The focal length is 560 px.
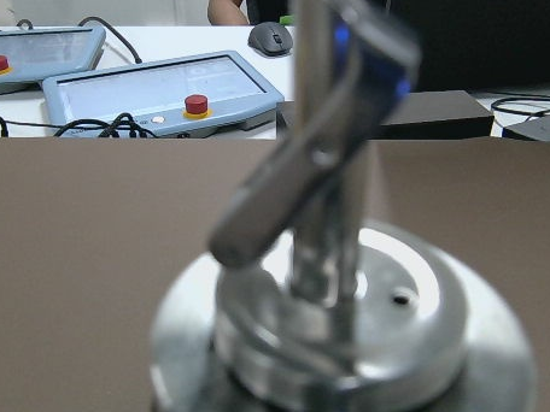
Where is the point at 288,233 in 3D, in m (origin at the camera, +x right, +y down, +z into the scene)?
(0.004, 0.007, 0.150)

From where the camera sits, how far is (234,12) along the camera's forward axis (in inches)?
56.00

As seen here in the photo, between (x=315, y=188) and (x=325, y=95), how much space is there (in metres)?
0.021

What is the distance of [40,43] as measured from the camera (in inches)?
36.36

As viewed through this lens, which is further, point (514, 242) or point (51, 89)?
point (51, 89)

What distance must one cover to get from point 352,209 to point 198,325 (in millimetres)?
61

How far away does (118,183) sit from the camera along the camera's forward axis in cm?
42.3

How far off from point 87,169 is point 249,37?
634mm

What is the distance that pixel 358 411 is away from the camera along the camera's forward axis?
136 mm

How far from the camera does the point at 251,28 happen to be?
109.4 centimetres

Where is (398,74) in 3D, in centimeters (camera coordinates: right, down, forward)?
(2.6, -2.8, 11.7)

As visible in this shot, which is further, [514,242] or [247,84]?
[247,84]

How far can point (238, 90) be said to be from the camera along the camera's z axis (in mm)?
758

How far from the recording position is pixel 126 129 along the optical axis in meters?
0.594

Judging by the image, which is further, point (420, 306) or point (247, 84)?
point (247, 84)

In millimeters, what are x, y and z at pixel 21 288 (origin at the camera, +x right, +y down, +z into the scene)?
(-150, 49, 326)

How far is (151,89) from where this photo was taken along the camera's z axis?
0.761 meters

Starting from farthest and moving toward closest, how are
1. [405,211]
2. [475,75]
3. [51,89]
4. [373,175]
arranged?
1. [51,89]
2. [475,75]
3. [373,175]
4. [405,211]

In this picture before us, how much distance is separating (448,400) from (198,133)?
1.891ft

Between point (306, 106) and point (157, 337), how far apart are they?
83 millimetres

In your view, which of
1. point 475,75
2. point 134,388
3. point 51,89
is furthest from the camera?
point 51,89

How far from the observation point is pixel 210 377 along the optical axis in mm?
151

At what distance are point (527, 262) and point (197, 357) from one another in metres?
0.264
